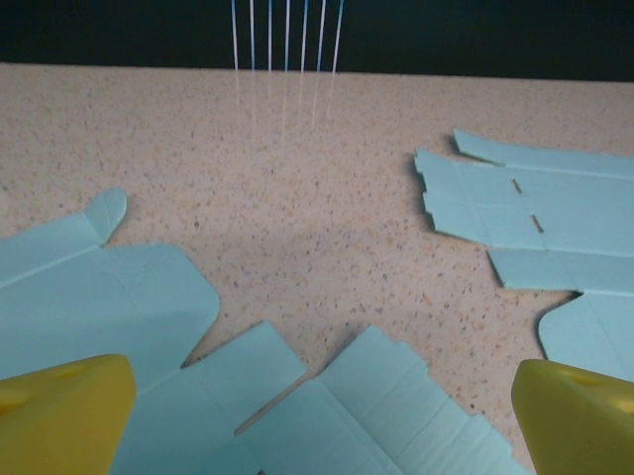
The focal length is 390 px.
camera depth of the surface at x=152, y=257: 23 cm
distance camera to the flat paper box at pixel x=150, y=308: 20 cm
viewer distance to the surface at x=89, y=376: 8 cm
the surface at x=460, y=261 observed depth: 25 cm
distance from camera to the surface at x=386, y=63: 45 cm
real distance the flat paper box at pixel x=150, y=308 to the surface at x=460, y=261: 19 cm
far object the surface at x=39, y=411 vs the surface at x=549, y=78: The surface at x=549, y=78
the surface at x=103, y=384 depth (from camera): 8 cm
